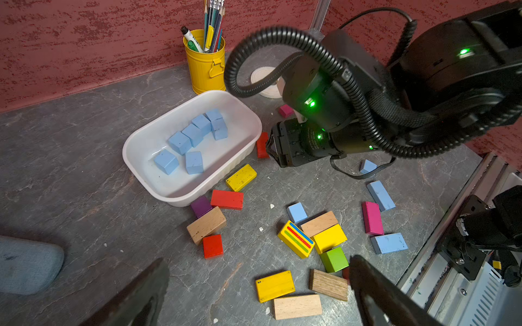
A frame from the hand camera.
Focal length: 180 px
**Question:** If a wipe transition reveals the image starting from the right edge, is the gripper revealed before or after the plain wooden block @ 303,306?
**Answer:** after

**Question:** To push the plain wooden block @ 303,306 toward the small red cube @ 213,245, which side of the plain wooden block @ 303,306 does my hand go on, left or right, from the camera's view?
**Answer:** right

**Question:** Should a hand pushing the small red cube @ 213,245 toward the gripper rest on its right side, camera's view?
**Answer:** no

